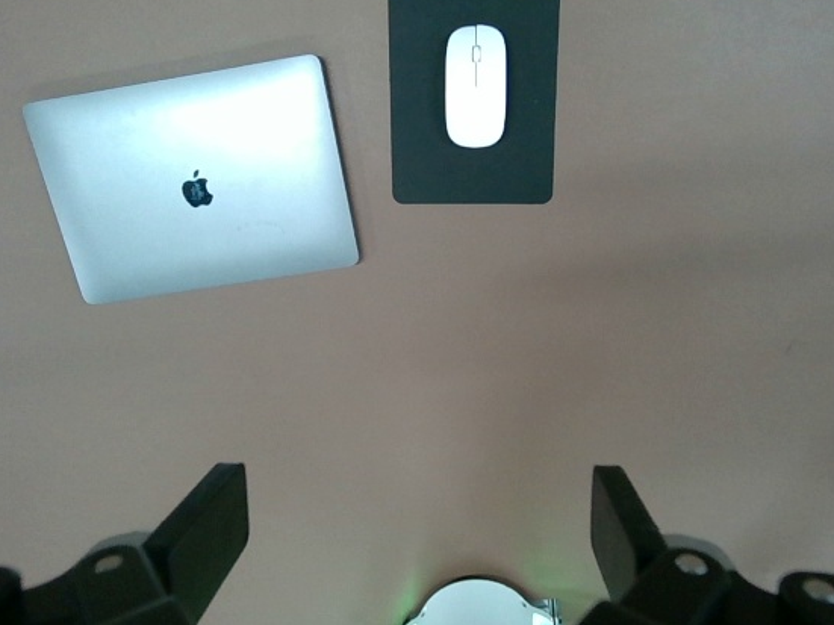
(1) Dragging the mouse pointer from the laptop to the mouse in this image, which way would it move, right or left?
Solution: right
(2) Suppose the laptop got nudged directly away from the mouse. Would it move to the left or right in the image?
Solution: left
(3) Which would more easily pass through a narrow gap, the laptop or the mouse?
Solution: the mouse
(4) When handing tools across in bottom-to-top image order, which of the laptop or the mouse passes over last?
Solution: the mouse
